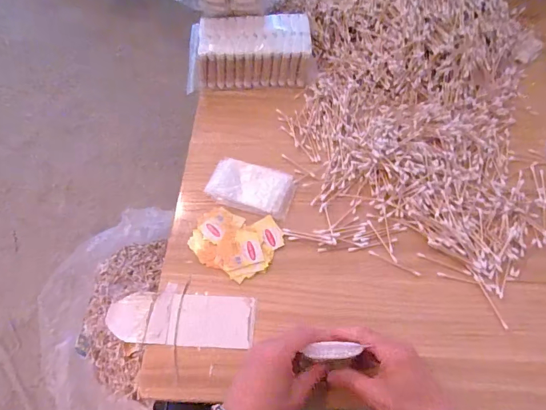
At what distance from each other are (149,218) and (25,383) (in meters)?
0.584

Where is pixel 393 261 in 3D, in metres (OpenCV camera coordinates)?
(0.160, 0.075, 0.509)

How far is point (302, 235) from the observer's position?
529mm

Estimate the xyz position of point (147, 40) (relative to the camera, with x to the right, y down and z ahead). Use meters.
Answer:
(-0.567, -0.737, 1.704)

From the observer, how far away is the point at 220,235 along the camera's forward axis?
0.532m

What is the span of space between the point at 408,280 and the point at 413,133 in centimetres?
23.4

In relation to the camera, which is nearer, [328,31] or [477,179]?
[477,179]

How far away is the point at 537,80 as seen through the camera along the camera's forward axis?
2.295ft

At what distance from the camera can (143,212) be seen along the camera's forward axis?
0.878 metres

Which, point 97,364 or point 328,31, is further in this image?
point 97,364

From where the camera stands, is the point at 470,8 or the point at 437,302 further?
the point at 470,8

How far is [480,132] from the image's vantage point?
1.961ft

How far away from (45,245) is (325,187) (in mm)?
1087

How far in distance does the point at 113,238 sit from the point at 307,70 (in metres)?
0.520

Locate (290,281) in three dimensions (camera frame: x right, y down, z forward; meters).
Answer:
(0.024, 0.100, 0.505)

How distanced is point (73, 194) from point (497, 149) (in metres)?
1.251

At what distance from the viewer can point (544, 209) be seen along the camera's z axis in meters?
0.531

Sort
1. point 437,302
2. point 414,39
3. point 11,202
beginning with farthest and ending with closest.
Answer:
point 11,202 > point 414,39 > point 437,302

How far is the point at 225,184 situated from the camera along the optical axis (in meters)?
0.572

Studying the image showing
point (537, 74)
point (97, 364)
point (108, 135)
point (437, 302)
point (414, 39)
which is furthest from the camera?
point (108, 135)

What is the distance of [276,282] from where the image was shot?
0.502m

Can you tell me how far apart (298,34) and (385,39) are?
0.151m

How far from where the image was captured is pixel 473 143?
0.591m
